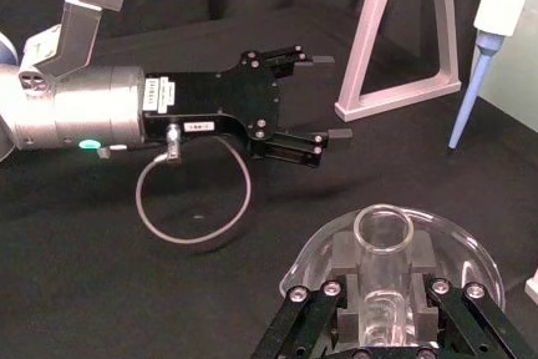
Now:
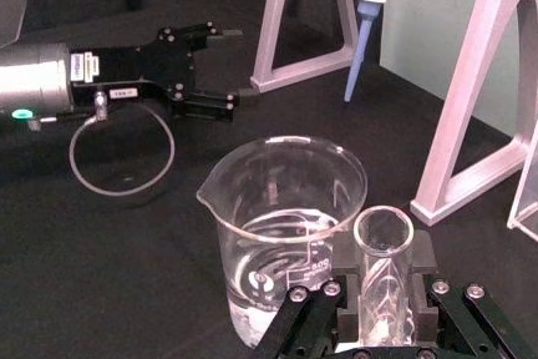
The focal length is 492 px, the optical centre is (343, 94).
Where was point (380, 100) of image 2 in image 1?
[481, 140]
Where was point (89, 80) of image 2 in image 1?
[162, 110]
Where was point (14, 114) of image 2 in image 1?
[81, 144]
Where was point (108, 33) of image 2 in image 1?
[188, 45]
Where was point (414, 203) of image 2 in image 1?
[531, 283]
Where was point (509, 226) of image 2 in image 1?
out of view
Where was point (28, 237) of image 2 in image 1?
[87, 278]
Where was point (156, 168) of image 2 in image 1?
[229, 212]
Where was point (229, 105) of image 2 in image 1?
[317, 148]
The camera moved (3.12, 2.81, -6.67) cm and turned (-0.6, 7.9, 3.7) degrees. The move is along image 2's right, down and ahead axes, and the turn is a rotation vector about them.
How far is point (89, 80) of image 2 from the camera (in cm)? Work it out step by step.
Same point in image 1: (162, 110)
Lens distortion: small
Corrected for the turn = (162, 110) rotated by (0.6, -7.9, -3.7) degrees = (82, 120)
Parallax in y = 120 − 80 = 40 px
Pixels from centre = 120 − 94 = 26 px
Depth = (focal length × move down − pixels from centre × move ahead) / parallax = (492 × 2.81 − 26 × (-6.67)) / 40 = (1382.52 − (-173.42)) / 40 = 1555.94 / 40 = 38.9 cm
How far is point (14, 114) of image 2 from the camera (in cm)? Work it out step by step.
Same point in image 1: (81, 144)
Lens distortion: small
Corrected for the turn = (81, 144) rotated by (0.6, -7.9, -3.7) degrees = (-9, 164)
Parallax in y = 164 − 114 = 50 px
Pixels from centre = 164 − 94 = 70 px
Depth = (focal length × move down − pixels from centre × move ahead) / parallax = (492 × 2.81 − 70 × (-6.67)) / 50 = (1382.52 − (-466.9)) / 50 = 1849.42 / 50 = 37.0 cm
